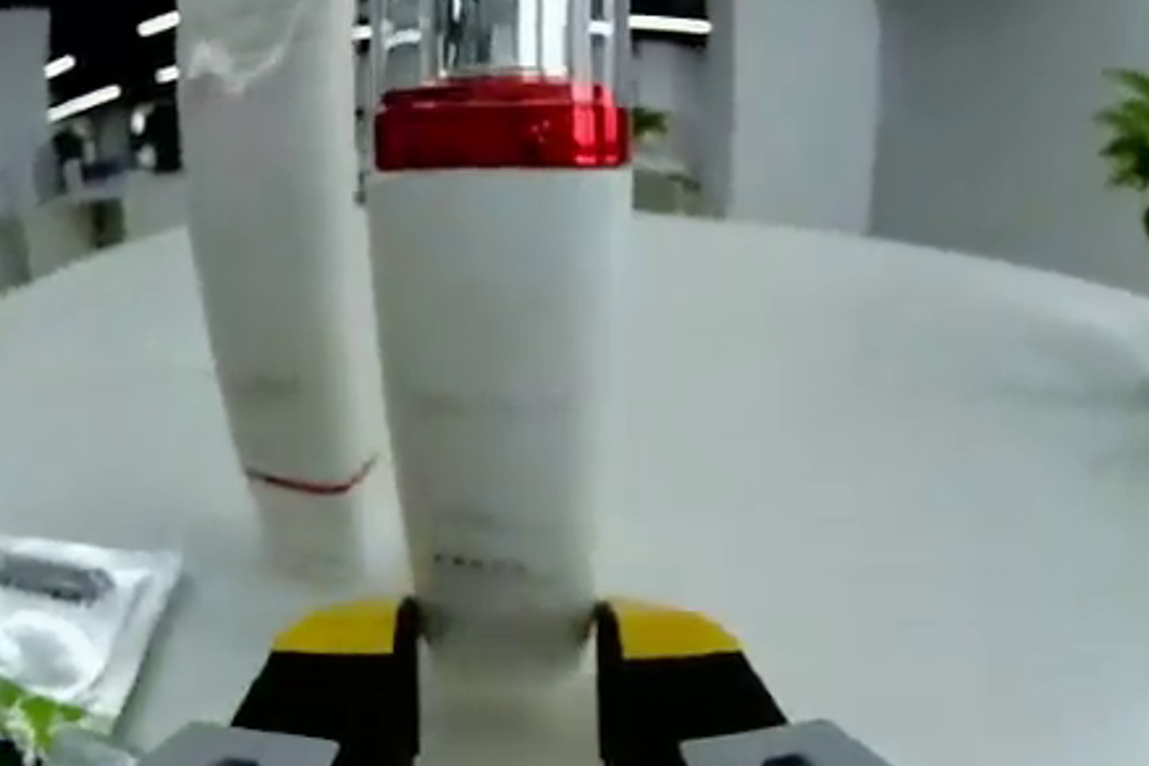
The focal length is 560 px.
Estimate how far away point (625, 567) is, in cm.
18.0
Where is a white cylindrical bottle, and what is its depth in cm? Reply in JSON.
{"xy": [499, 174], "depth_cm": 6.9}
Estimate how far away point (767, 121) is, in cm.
218.4
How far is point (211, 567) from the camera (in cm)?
16.8
